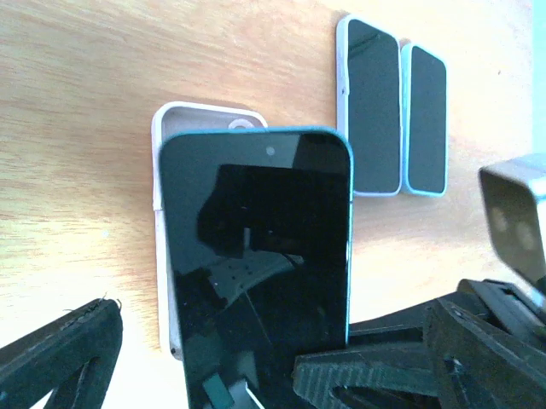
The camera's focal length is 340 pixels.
(1) Suppose a robot must pull the light blue case seen at <408, 48>, not push it, so it lines up with the image centre. Which side of the light blue case seen at <408, 48> should the gripper hold, left or right?
Solution: left
(2) Would the part of the light blue case seen at <408, 48> be in the half of this photo touching the neighbouring image if the neighbour went on the right?
Solution: yes
